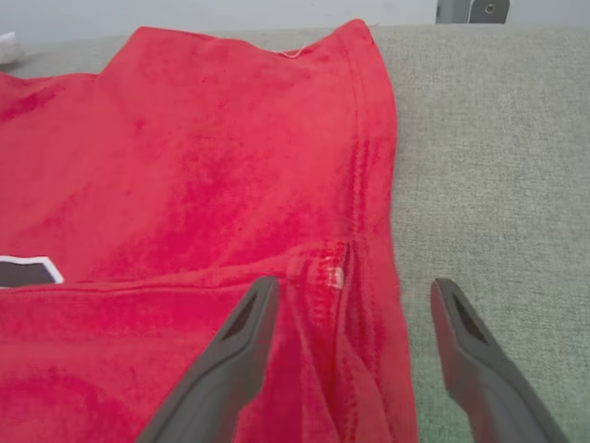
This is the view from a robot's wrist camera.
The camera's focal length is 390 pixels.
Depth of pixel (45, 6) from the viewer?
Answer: 511 millimeters
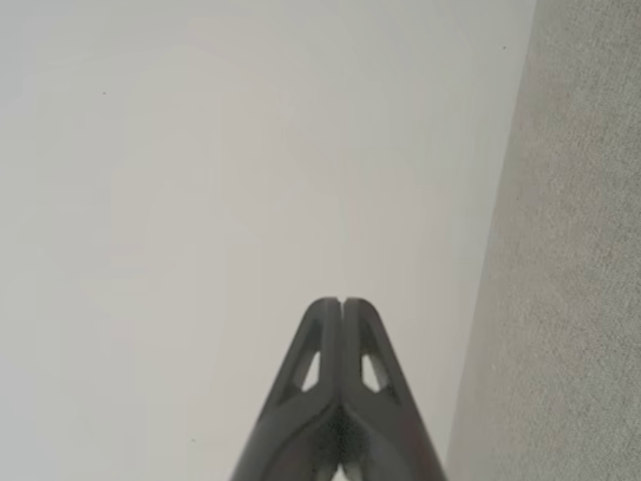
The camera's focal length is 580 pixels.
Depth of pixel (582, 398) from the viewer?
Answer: 278 millimeters
